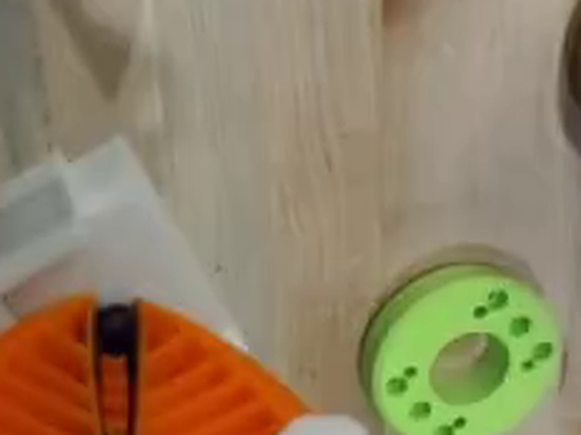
Distance from camera to the point at [88, 351]: does it exceed 8 centimeters? Reply YES or NO. -> YES
Give the depth of the point at [579, 241] relative to the camera. (Unit: centimeters) -> 45.6 centimeters
Does the camera see the point at [557, 413] from a shorter distance than the point at [264, 111]? Reply YES or NO. -> NO
Quick one: the point at [499, 131] nearer the lens than the point at [91, 311]? Reply YES or NO. -> NO
